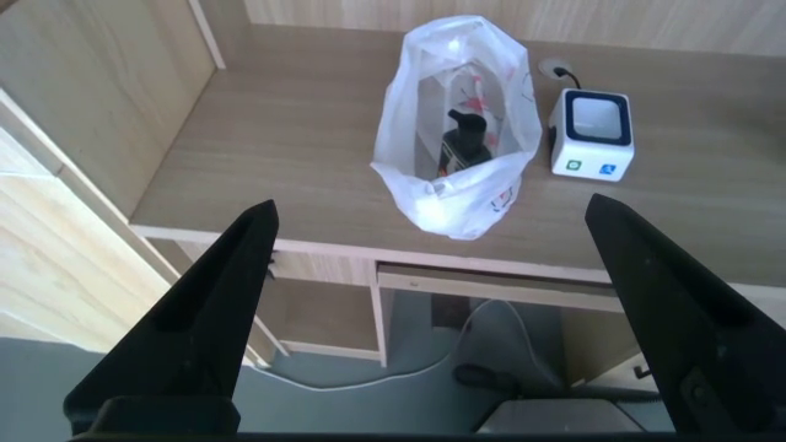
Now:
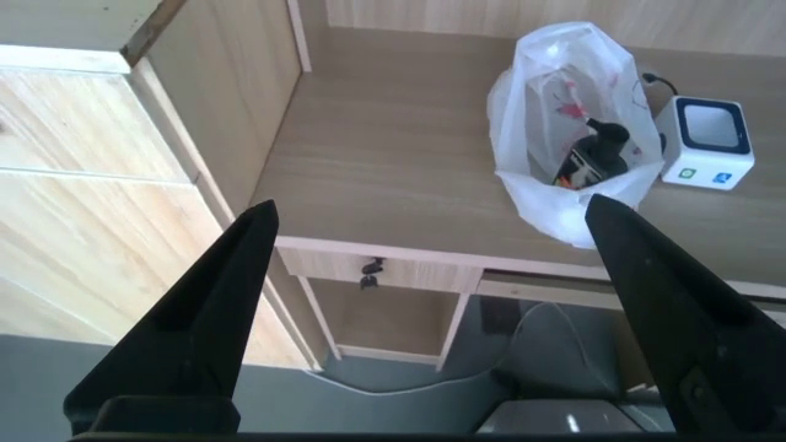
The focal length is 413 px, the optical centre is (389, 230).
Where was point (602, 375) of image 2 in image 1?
[547, 369]
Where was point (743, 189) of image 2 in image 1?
[629, 180]
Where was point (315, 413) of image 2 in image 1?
[259, 408]
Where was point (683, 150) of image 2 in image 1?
[566, 142]
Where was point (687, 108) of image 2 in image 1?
[575, 101]
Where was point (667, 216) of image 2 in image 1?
[553, 207]
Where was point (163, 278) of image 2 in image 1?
[71, 271]
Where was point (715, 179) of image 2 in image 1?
[601, 171]
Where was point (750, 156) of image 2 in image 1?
[631, 147]
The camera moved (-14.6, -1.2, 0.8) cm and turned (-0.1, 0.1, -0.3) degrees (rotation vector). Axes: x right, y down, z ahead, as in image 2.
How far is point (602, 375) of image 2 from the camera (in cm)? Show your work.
Same point in image 1: (547, 369)
Lens distortion: small
Corrected for the turn = (547, 369) rotated by (0.1, -0.1, 0.3) degrees = (545, 369)
Shift in x = 545 − 602 = -57 px
Pixels from centre = 545 − 389 = 156 px
Depth = (focal length × move right − pixels from centre × move ahead) / shift = (413 × (-14.6) − 156 × 0.8) / (-57) = (-6029.8 − 124.8) / (-57) = -6154.6 / (-57) = 108.0 cm
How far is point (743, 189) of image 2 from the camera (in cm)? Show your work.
Same point in image 1: (629, 180)
Lens distortion: small
Corrected for the turn = (629, 180) rotated by (0.1, -0.1, 0.3) degrees = (628, 181)
Shift in x = 628 − 743 = -115 px
Pixels from centre = 628 − 389 = 239 px
Depth = (focal length × move right − pixels from centre × move ahead) / shift = (413 × (-14.6) − 239 × 0.8) / (-115) = (-6029.8 − 191.2) / (-115) = -6221 / (-115) = 54.1 cm
